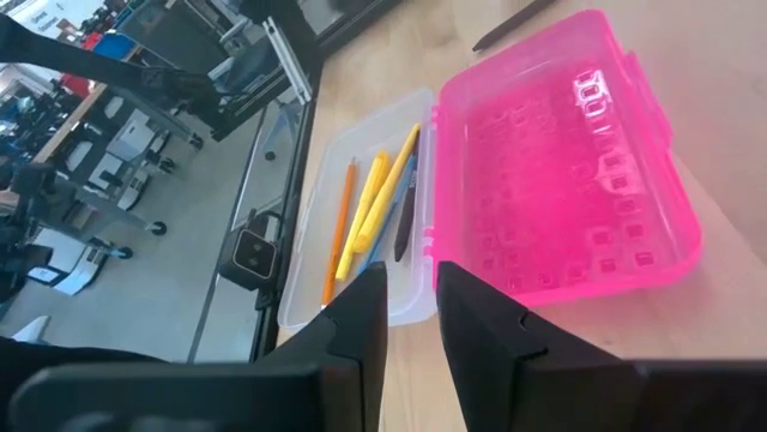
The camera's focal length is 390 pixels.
Q: If the gripper moved a little to the left in this view, would it get closer to the orange pencil @ [352, 163]?
A: yes
Q: In a NumPy image array indexed as img[row, col] with row 0 at the top, is the row index of the yellow pencil @ [368, 229] smaller than that of the orange pencil @ [352, 163]?
A: no
